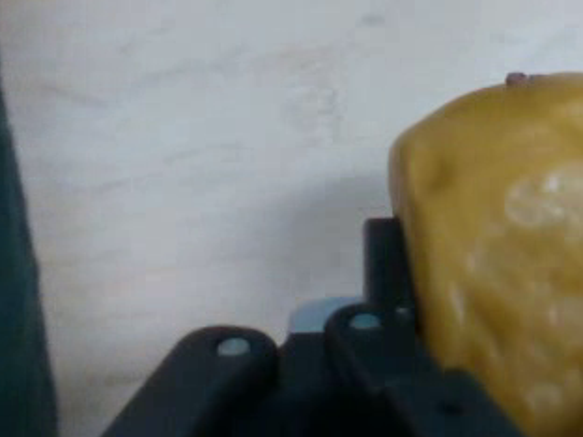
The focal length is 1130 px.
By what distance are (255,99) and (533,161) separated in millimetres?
123

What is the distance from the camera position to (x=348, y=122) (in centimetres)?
27.4

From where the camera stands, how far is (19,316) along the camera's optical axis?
253 mm

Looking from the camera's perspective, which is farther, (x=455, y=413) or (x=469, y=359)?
(x=469, y=359)

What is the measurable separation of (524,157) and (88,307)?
0.455 ft

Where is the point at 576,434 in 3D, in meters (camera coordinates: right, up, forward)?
(0.038, -0.029, 0.153)

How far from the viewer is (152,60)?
28.1 centimetres

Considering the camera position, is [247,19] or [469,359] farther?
[247,19]

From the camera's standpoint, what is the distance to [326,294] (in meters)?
0.27

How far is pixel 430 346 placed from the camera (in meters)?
0.16

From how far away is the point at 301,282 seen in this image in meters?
0.27

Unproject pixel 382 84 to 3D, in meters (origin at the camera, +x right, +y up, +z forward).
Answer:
(0.022, 0.033, 0.274)

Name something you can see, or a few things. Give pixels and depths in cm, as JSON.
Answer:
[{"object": "wooden cutting board", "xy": [223, 71], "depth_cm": 27.9}, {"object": "yellow-brown mango", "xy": [561, 241], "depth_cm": 16.0}]

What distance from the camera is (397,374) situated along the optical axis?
0.13 meters

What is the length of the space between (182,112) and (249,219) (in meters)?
0.03

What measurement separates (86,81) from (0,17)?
1.10 inches

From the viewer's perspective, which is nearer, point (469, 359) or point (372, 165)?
point (469, 359)

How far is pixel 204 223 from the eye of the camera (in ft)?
0.90
